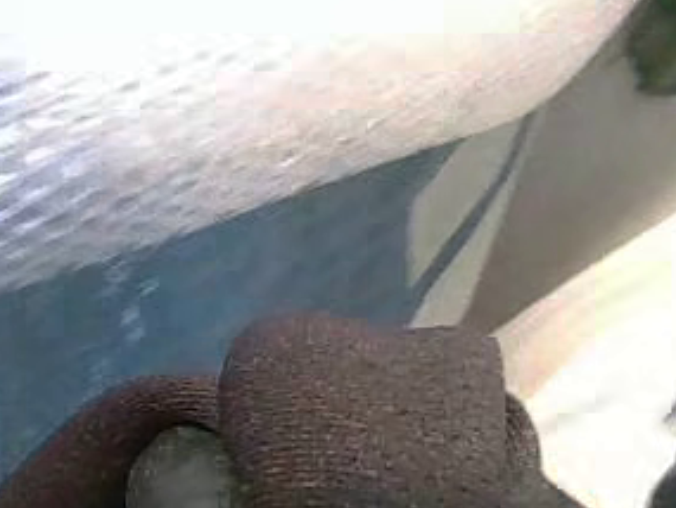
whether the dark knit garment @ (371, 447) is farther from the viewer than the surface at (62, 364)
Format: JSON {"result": false}
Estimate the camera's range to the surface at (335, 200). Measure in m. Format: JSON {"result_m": 0.273}
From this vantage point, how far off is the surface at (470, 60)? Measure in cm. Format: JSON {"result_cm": 26.0}
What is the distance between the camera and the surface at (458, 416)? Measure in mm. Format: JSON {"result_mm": 68}
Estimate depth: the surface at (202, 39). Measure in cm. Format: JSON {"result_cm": 17.6}
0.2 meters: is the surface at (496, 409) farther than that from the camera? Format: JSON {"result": false}
